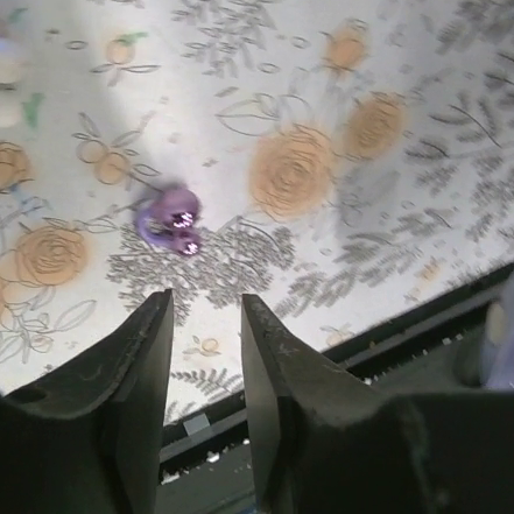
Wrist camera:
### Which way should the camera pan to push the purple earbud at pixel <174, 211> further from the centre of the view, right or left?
Right.

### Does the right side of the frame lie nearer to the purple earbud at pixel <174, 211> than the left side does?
No.

